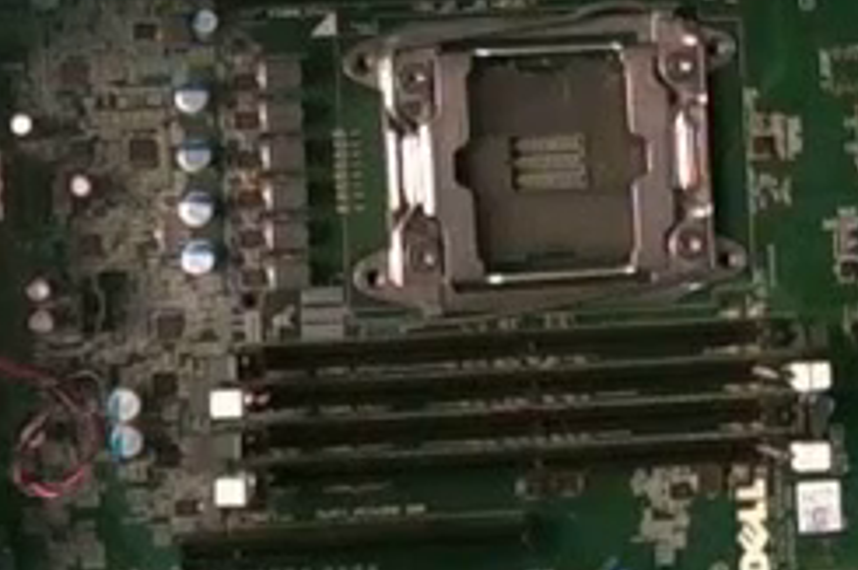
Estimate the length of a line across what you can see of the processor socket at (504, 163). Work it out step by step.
Real span ~ 8.2 cm
Opposite edges: (391, 169), (706, 153)
Apparent span = sqrt((706 - 391)**2 + (169 - 153)**2) = 315 px
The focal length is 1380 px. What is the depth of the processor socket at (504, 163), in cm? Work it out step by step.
Distance from the camera = focal length * real span / apparent span = 1380 * 8.2 / 315 = 35.9 cm
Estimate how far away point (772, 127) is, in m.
0.365
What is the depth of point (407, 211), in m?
0.357
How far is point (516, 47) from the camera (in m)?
0.360
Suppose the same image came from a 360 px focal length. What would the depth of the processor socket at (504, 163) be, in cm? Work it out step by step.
Distance from the camera = focal length * real span / apparent span = 360 * 8.2 / 315 = 9.4 cm
